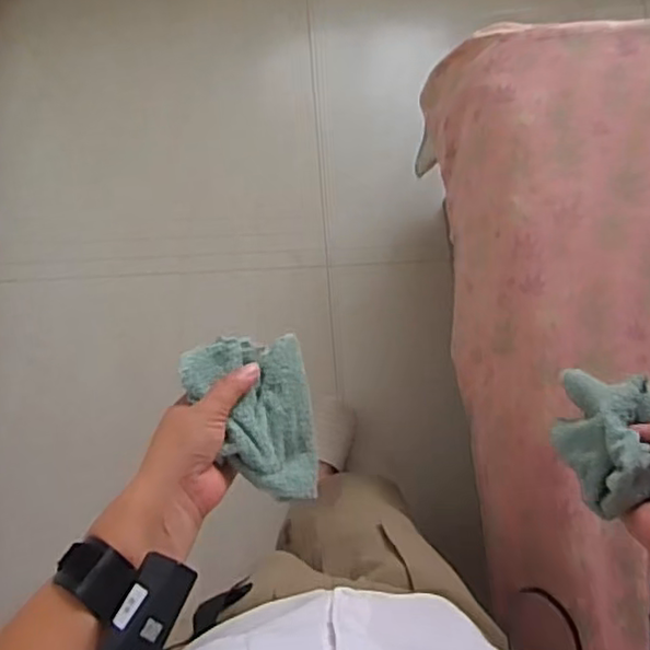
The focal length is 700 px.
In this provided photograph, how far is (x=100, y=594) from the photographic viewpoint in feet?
1.372

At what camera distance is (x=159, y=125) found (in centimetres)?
171.3

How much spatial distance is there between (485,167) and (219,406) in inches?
30.00

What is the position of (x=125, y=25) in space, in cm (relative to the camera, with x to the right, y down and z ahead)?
(-51.5, -77.2, 174.6)

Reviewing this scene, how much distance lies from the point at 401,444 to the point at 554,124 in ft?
2.261

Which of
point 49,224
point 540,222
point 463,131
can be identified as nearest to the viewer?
point 540,222

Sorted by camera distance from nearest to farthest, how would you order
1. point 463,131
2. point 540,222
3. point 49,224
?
point 540,222
point 463,131
point 49,224

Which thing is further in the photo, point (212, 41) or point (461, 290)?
point (212, 41)

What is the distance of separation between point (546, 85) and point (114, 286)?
1.006m

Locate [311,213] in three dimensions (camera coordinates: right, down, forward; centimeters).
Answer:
(-3.5, -26.3, 164.8)

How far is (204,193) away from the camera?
5.524 feet

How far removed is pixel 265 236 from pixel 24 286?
57.9 centimetres

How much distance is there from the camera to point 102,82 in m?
1.693

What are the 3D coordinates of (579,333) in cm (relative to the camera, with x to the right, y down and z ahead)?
(33.9, 1.0, 98.3)

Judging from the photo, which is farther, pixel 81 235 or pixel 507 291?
pixel 81 235

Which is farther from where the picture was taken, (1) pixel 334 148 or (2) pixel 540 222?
(1) pixel 334 148

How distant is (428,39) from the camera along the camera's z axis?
5.958 feet

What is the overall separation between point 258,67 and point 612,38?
2.979ft

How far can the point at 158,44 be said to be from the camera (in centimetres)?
175.2

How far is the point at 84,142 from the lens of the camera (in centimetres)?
166.8

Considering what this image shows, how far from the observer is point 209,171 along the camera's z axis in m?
1.698

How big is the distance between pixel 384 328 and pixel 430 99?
19.13 inches

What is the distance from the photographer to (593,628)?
89.6 cm
